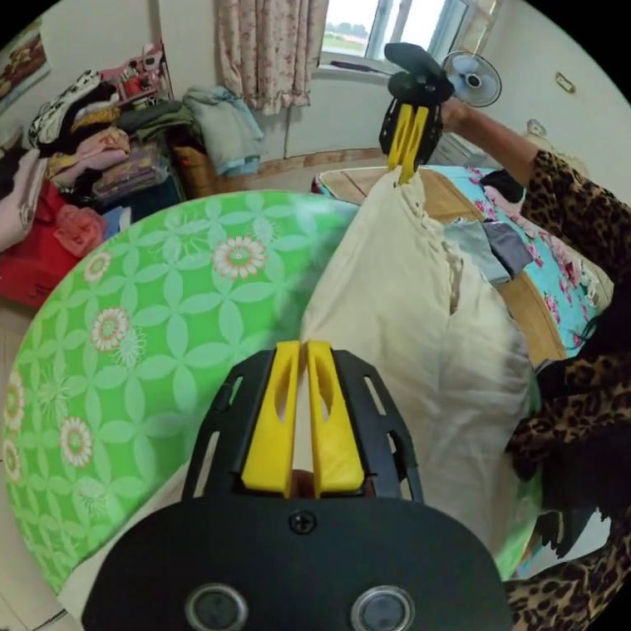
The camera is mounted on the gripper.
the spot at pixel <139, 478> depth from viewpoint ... 20.7 centimetres
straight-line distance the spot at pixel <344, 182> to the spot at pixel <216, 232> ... 103.1 centimetres
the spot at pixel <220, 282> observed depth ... 34.6 centimetres
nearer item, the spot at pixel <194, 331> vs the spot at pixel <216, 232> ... the spot at pixel <194, 331>
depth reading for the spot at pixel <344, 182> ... 117.4 centimetres
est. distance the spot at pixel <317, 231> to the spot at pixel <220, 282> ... 19.6 centimetres
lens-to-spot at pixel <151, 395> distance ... 25.9 centimetres
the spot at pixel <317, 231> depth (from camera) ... 41.9 centimetres
